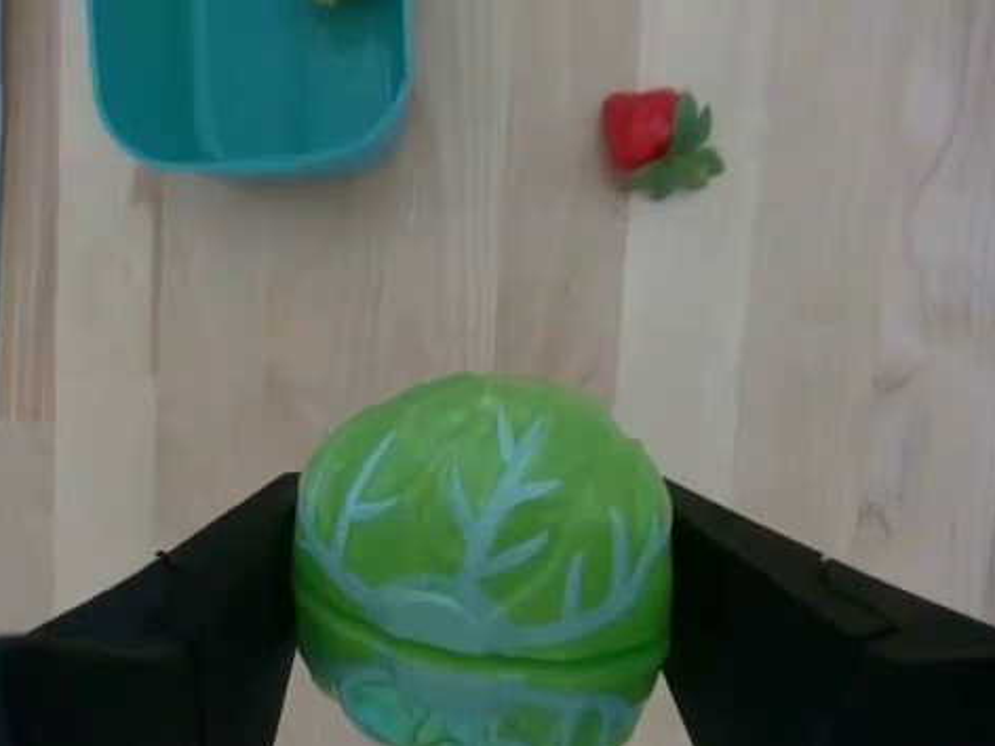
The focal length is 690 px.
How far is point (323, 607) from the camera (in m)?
0.081
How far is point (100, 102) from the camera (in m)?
0.220
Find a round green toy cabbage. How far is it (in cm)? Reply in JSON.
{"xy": [483, 553], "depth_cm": 7.3}
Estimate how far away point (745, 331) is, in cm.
26.0
